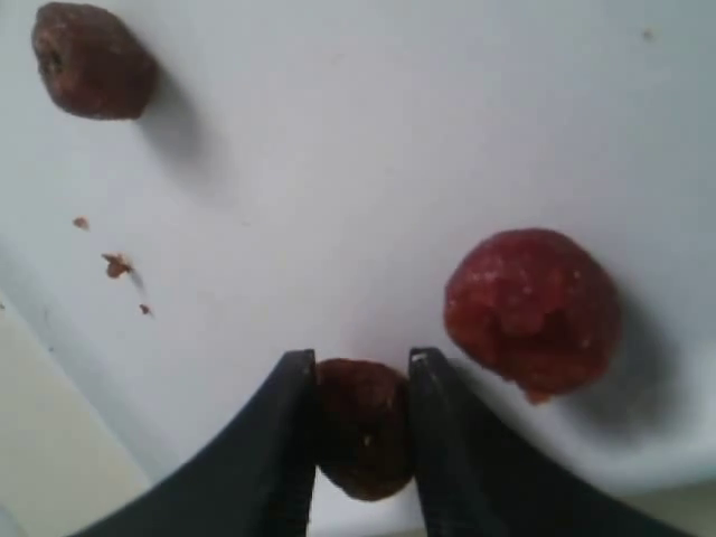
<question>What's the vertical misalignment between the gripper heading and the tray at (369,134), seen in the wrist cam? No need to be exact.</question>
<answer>53 millimetres up</answer>
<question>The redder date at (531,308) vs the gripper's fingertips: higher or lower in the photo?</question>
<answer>Higher</answer>
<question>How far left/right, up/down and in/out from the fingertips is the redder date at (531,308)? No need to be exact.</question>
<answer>25 millimetres to the right, 33 millimetres up, 25 millimetres back</answer>
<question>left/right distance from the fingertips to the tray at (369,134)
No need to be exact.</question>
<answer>1 millimetre to the right</answer>
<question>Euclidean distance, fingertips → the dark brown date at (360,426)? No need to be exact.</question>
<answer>About 14 millimetres</answer>
